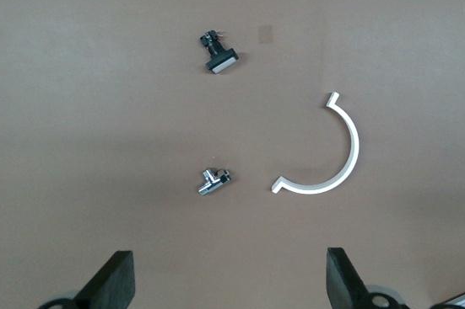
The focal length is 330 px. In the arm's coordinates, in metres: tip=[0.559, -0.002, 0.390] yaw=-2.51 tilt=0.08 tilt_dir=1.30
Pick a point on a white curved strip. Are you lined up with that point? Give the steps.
White curved strip: at (305, 189)
Going straight down, the gripper lands at: (260, 138)
Gap right in the picture ≈ 0.074 m
Gap up in the picture ≈ -0.085 m
Picture right, in the arm's axes = (cos(yaw), sin(yaw)) = (cos(-2.51), sin(-2.51)) = (-0.807, -0.590)
Picture up, in the arm's axes = (-sin(yaw), cos(yaw)) = (0.590, -0.807)
Move = gap right × picture right + gap up × picture up = 0.074 × (-0.807, -0.590) + (-0.085) × (0.590, -0.807) = (-0.110, 0.025) m
Target = tip + move = (0.559, -0.002) + (-0.110, 0.025) = (0.449, 0.023) m
Length of the move = √((-0.110)² + 0.025²) = 0.113 m
Lined up (within 0.02 m)? 0.113 ≥ 0.02, so no
